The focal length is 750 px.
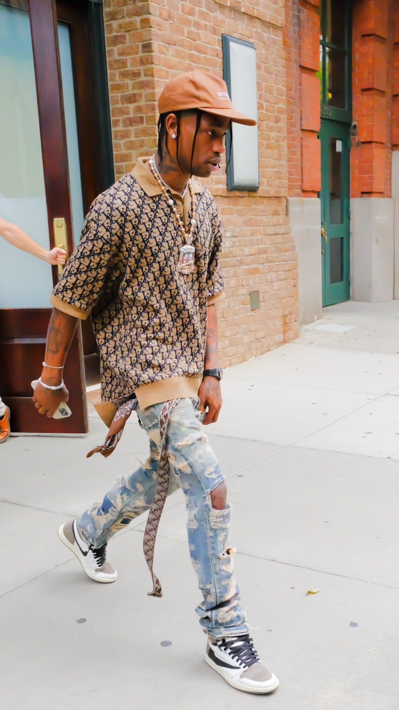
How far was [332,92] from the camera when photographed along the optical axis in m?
10.8

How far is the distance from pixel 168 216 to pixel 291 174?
22.0 ft

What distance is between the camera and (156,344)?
97.8 inches

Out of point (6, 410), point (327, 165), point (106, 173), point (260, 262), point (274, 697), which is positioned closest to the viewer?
point (274, 697)

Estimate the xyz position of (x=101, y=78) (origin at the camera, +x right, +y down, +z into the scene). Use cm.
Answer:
(-83, -235, 643)

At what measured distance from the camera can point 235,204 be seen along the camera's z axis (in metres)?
7.46

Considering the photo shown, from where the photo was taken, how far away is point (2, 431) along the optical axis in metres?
5.23

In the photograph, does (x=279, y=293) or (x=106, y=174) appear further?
(x=279, y=293)

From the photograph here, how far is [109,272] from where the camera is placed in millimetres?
2504

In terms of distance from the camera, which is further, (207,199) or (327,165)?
(327,165)

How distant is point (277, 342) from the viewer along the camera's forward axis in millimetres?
8328

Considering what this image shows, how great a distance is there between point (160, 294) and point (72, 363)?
286cm

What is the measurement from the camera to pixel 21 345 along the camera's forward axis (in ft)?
17.6

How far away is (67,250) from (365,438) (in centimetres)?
237

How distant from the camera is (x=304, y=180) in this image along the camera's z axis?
359 inches

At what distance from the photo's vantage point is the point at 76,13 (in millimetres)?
6316

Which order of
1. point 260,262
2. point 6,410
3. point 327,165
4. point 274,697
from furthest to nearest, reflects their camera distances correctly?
point 327,165 → point 260,262 → point 6,410 → point 274,697

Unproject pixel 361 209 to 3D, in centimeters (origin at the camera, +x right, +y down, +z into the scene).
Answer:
(246, -221, 1145)

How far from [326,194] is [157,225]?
29.0 ft

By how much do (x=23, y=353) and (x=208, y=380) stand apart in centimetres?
292

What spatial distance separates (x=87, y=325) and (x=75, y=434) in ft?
5.41

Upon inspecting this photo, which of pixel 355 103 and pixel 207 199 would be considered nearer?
pixel 207 199

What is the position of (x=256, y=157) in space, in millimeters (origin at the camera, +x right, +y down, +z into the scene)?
(576, -2003, 7668)
